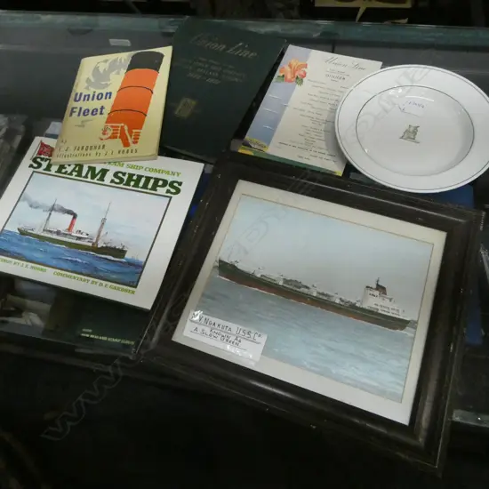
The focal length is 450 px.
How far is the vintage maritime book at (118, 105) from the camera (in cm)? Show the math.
Opposite edges: (52, 163), (171, 47)
True size ~ 25.8 cm
Apparent size = sqrt((171 - 52)**2 + (163 - 47)**2) = 166 px
Depth = focal length * true size / apparent size = 450 * 25.8 / 166 = 69.9 cm
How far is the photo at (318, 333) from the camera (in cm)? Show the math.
Opposite edges: (212, 271), (416, 327)
True size ~ 28.2 cm
Apparent size = sqrt((416 - 212)**2 + (327 - 271)**2) = 212 px
Depth = focal length * true size / apparent size = 450 * 28.2 / 212 = 59.9 cm
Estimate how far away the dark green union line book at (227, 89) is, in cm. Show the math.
Opposite edges: (227, 21), (186, 154)
True size ~ 24.3 cm
Apparent size = sqrt((227 - 186)**2 + (154 - 21)**2) = 139 px
Depth = focal length * true size / apparent size = 450 * 24.3 / 139 = 78.7 cm
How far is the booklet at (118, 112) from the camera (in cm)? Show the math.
Opposite edges: (52, 163), (171, 47)
True size ~ 25.8 cm
Apparent size = sqrt((171 - 52)**2 + (163 - 47)**2) = 166 px
Depth = focal length * true size / apparent size = 450 * 25.8 / 166 = 69.9 cm
